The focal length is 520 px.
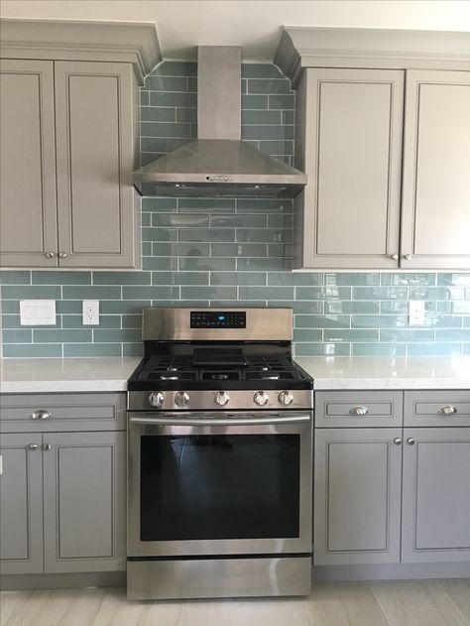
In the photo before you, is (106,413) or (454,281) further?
(454,281)

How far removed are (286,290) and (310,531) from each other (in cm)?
118

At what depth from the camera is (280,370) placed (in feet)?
7.60

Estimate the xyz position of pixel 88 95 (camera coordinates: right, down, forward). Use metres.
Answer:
(-0.65, -0.97, 2.31)

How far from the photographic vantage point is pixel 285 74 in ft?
8.66

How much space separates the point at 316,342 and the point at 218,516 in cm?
104

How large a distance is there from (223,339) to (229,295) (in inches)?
9.6

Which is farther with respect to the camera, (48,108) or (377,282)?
(377,282)

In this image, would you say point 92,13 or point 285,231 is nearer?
point 92,13

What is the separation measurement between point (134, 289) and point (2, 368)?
732mm

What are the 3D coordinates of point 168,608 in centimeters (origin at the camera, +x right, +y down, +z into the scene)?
(-28, 122, 214)

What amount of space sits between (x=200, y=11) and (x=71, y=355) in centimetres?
172

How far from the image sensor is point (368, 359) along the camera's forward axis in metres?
2.67

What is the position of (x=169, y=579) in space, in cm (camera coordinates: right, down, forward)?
(-28, 111, 216)

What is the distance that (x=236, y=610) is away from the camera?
213cm

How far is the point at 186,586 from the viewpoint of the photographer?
217cm

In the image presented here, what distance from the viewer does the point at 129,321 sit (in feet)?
8.83

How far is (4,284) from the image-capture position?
264 centimetres

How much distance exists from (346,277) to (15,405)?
1.72 m

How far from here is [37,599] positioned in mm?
2186

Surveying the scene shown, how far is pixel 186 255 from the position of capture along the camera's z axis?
270cm
